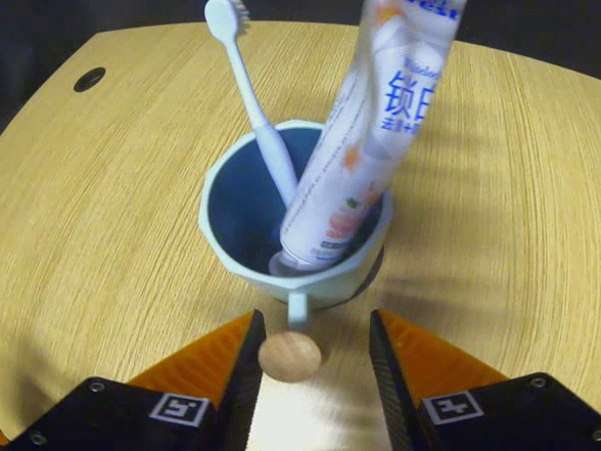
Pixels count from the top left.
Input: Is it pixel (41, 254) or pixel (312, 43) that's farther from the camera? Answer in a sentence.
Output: Pixel (312, 43), it's more distant.
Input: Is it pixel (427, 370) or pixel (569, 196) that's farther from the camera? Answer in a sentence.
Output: Pixel (569, 196), it's more distant.
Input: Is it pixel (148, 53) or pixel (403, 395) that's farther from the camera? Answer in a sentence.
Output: Pixel (148, 53), it's more distant.
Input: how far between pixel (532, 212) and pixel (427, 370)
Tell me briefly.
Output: About 19.5 cm, straight-line.
